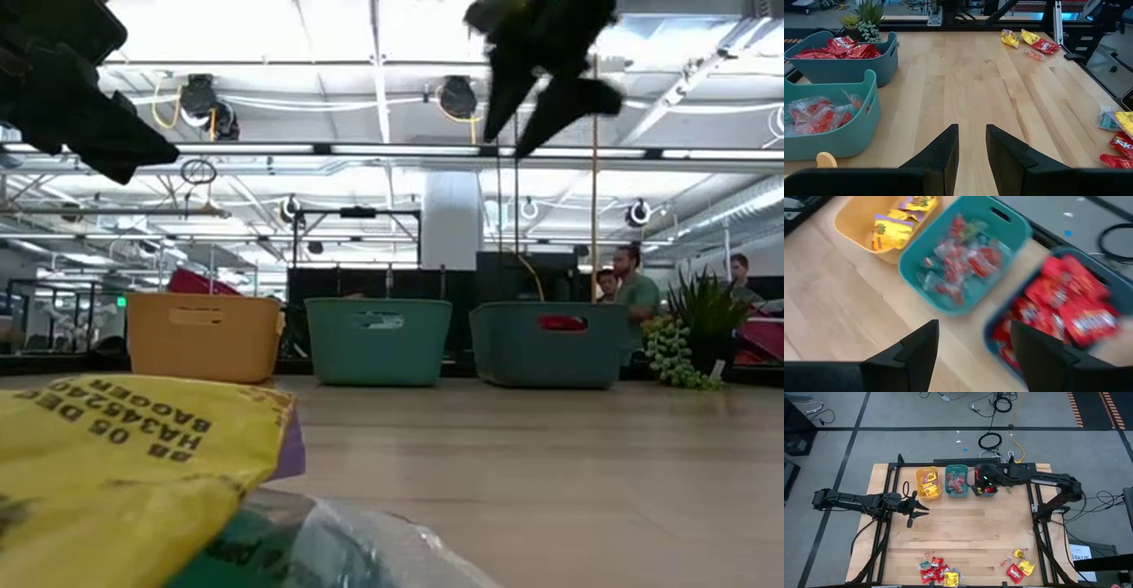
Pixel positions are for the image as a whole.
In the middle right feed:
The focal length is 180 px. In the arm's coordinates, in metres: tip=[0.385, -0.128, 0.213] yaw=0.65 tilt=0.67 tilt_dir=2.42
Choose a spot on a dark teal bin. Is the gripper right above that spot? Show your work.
Dark teal bin: pixel (1118, 286)
Going straight down, the gripper lands at: (982, 338)
Gap right in the picture ≈ 0.196 m
Gap up in the picture ≈ 0.072 m
Picture right, in the arm's axes = (cos(yaw), sin(yaw)) = (cos(0.65), sin(0.65)) = (0.796, 0.605)
Picture up, in the arm's axes = (-sin(yaw), cos(yaw)) = (-0.605, 0.796)
Move = gap right × picture right + gap up × picture up = 0.196 × (0.796, 0.605) + 0.072 × (-0.605, 0.796) = (0.112, 0.176) m
Target = tip + move = (0.385, -0.128) + (0.112, 0.176) = (0.497, 0.048) m
Distance to move = √(0.112² + 0.176²) = 0.209 m
Lined up (within 0.02 m)? 0.209 ≥ 0.02, so no
